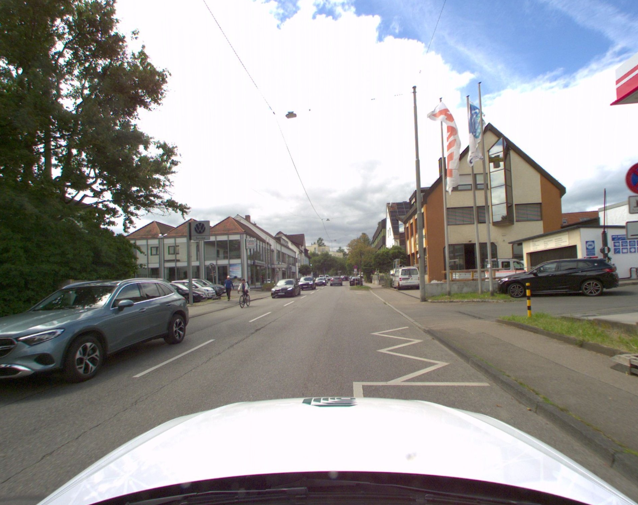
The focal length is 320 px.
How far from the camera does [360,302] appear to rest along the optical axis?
18.2 meters

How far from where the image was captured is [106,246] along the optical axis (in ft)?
37.0

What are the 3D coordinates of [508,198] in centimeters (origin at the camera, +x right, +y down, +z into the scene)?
(1531, -423, 2629)

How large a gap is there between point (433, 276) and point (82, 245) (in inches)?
942

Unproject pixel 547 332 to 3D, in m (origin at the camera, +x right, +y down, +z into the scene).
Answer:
(4.69, 1.62, 6.50)

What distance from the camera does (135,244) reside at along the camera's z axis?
13.8m

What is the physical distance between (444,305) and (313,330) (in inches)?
305

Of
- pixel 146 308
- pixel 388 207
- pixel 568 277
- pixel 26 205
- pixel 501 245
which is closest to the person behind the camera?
pixel 146 308

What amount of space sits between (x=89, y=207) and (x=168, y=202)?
110 inches

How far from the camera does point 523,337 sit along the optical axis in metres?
6.47

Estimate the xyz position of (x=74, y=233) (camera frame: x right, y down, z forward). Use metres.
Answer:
(-8.20, -0.61, 11.13)

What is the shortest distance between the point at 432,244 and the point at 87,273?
23859 millimetres

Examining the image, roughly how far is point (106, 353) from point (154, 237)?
37.4 metres

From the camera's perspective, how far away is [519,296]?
1419cm

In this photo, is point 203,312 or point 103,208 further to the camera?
point 203,312

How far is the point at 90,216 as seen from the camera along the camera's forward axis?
11370 mm

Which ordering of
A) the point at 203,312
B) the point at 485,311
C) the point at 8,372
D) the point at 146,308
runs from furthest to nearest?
the point at 203,312, the point at 485,311, the point at 146,308, the point at 8,372

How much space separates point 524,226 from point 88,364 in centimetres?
3028

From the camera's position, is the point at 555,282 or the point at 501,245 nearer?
the point at 555,282

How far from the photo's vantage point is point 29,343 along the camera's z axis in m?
4.90

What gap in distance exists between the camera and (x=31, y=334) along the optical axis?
501 centimetres

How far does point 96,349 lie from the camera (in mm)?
5423

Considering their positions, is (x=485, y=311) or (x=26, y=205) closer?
(x=26, y=205)
